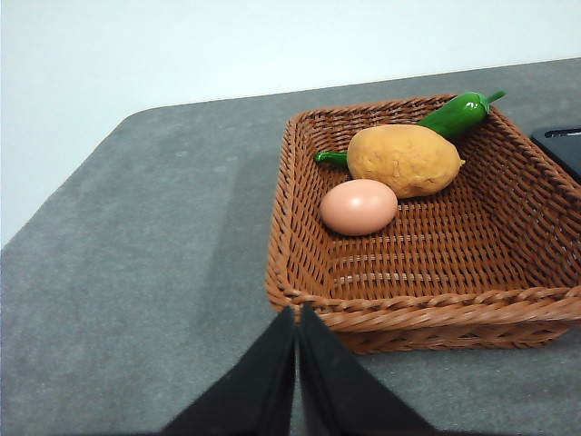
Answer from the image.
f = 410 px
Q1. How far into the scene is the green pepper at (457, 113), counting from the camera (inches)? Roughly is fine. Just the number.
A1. 14

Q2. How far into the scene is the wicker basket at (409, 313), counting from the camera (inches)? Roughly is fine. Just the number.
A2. 8

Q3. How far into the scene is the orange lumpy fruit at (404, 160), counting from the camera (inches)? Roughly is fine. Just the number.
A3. 13

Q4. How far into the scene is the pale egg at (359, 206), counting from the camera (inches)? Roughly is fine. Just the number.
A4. 12

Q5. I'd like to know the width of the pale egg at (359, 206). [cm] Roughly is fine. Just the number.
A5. 4

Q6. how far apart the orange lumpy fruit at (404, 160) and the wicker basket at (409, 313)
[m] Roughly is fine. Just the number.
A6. 0.17

